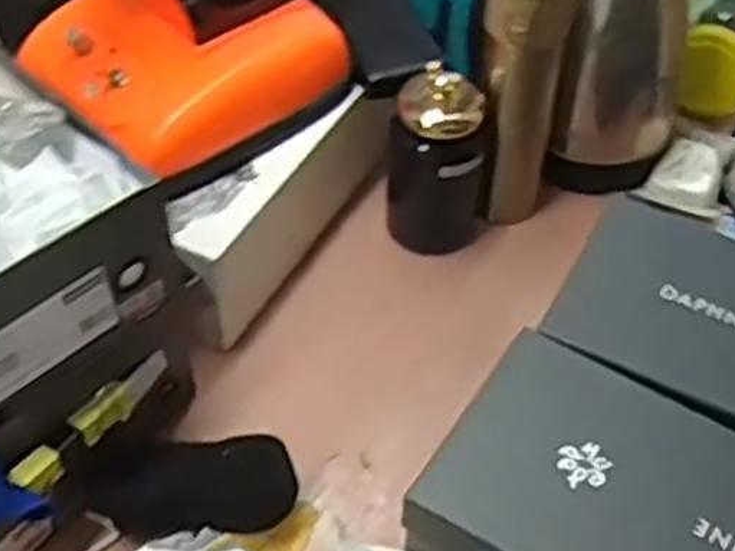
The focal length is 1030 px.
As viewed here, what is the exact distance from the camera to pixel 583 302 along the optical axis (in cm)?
73.0

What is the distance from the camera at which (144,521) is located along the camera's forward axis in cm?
69.0

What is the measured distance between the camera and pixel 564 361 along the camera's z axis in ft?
2.265

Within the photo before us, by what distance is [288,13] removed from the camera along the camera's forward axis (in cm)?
77.5

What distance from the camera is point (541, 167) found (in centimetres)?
88.8

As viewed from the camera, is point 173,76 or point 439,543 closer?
point 439,543

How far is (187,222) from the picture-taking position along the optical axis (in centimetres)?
74.8

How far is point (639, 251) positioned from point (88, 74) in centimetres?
42.0

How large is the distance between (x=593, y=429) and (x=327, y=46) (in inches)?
14.13

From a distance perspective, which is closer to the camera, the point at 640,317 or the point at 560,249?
the point at 640,317

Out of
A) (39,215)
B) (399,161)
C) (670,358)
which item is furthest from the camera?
(399,161)

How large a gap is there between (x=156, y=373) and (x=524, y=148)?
1.177 feet

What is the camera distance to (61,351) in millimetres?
606

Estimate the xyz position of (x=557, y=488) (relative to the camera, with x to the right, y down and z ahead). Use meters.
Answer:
(0.118, 0.133, 0.630)

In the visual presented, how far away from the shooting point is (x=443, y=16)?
0.925m

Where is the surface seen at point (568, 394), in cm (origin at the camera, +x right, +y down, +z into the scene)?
(13.4, 7.9, 67.1)

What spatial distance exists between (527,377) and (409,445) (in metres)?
0.127

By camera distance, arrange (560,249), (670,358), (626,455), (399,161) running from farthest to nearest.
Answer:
(560,249) > (399,161) > (670,358) > (626,455)

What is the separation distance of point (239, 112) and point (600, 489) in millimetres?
371

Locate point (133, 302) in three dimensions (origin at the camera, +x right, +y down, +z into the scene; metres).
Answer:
(-0.141, 0.017, 0.634)

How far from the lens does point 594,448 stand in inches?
25.27

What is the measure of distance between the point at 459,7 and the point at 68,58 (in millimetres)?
336

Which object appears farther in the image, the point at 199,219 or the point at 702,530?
the point at 199,219
